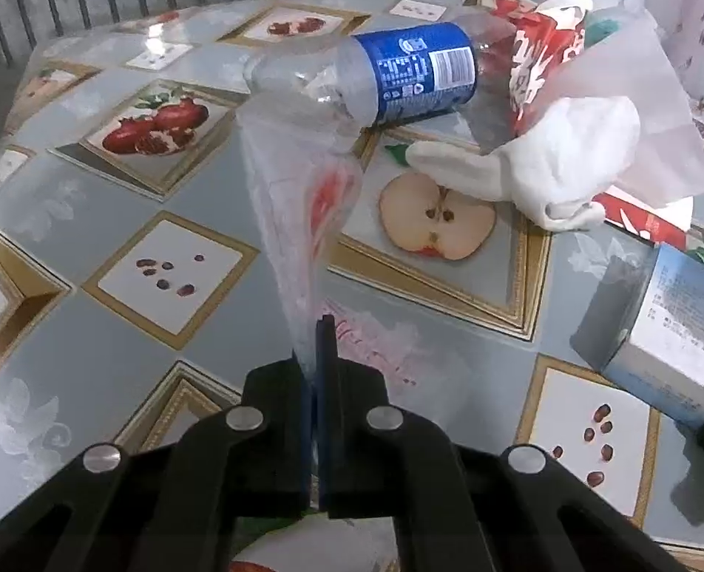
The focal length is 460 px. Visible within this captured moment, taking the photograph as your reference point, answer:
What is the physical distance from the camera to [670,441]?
0.515ft

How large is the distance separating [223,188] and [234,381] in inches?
4.89

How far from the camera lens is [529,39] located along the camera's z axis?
22.6cm

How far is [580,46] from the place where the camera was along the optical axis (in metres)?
0.216

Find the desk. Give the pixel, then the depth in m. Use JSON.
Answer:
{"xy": [136, 317], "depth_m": 0.194}

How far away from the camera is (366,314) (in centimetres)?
20.3

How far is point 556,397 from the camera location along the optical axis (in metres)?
0.176

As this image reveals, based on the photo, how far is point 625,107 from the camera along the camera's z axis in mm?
205

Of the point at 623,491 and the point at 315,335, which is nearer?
the point at 315,335

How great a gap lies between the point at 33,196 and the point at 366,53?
0.235m

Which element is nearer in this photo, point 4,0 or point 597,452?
point 597,452

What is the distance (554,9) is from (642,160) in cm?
10.5

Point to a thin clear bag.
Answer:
(305,192)

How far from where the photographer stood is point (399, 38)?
0.813 ft

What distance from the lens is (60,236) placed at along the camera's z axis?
222mm

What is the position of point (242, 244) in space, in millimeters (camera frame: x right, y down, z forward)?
(-56, -21, 226)

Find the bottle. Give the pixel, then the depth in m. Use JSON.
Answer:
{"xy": [401, 70], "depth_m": 0.246}

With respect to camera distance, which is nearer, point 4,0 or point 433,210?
point 433,210

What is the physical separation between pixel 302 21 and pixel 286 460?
1.540 ft

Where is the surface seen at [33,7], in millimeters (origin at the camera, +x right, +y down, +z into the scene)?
(-1493, -1260, 1434)
